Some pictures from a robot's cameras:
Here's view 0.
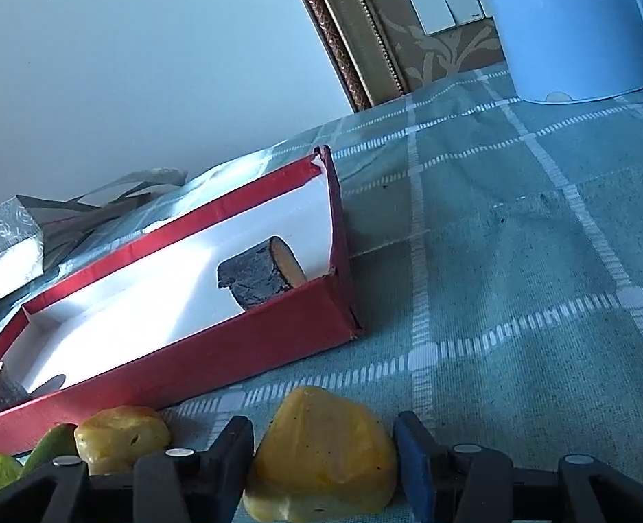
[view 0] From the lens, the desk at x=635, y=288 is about 17.5cm away.
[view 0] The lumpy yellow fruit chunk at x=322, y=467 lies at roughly 11.5cm from the camera.
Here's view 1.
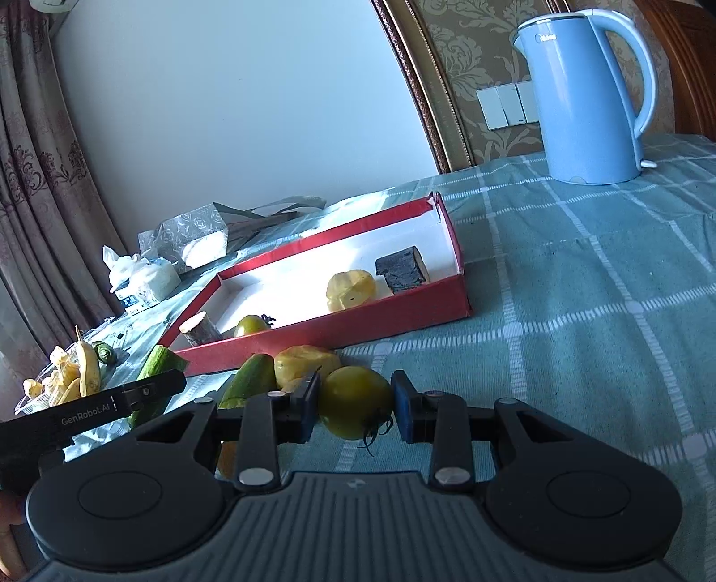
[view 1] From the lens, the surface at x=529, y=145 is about 58.4cm away.
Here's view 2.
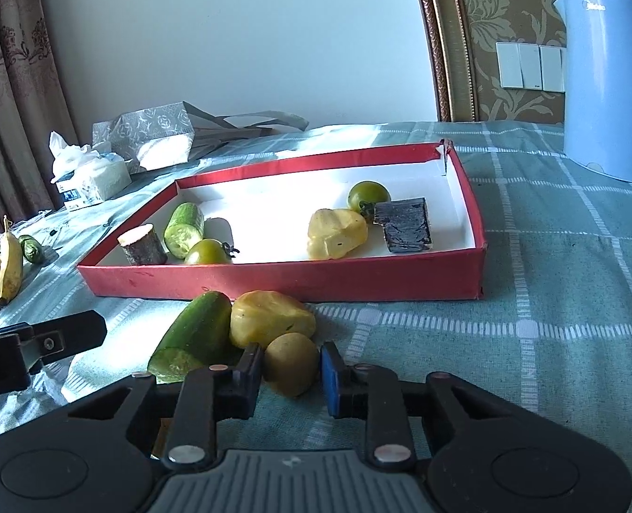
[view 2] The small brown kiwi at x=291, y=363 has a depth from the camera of 12.7cm.
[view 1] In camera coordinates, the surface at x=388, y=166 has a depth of 74.2cm.
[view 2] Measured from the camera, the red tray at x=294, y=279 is 20.1cm away.
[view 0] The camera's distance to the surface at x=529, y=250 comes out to 22.6cm.
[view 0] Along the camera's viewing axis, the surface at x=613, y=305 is 17.3cm out.
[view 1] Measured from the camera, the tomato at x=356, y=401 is 11.9cm away.
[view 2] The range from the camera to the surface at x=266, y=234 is 29.8cm.
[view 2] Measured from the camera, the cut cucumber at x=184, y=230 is 27.7cm away.
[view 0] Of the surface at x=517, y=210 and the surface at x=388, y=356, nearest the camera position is the surface at x=388, y=356.
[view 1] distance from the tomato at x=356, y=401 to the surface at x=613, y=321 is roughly 16.5cm
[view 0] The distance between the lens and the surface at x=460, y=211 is 29.0cm.
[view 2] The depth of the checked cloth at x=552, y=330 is 15.5cm.
